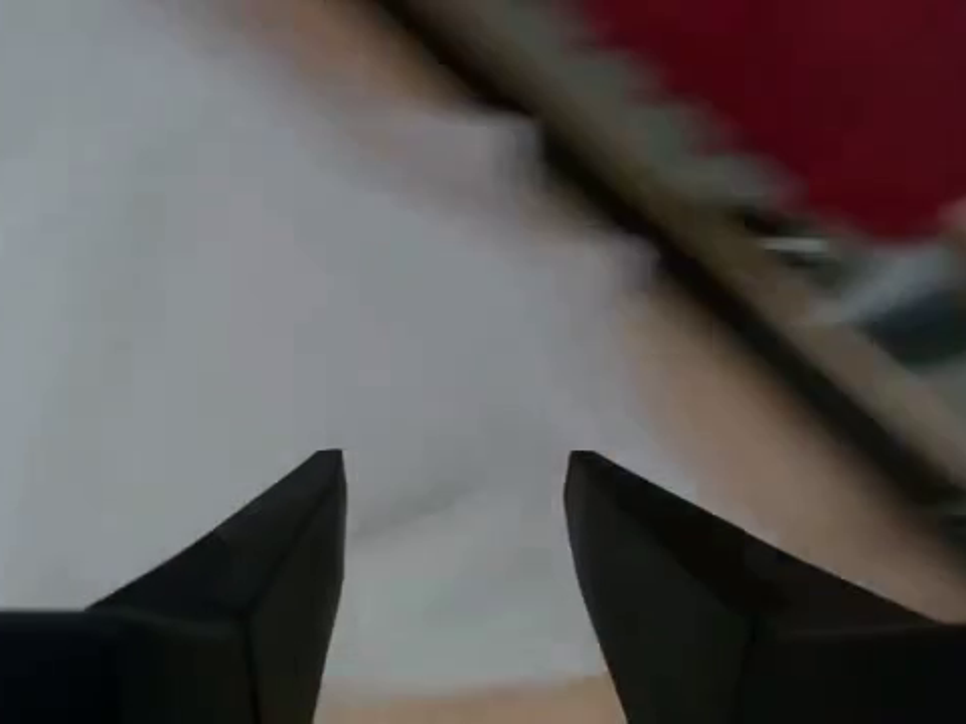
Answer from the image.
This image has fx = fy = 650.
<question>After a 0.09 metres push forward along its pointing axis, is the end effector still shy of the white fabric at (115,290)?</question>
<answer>yes</answer>
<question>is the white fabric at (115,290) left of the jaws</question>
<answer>yes</answer>
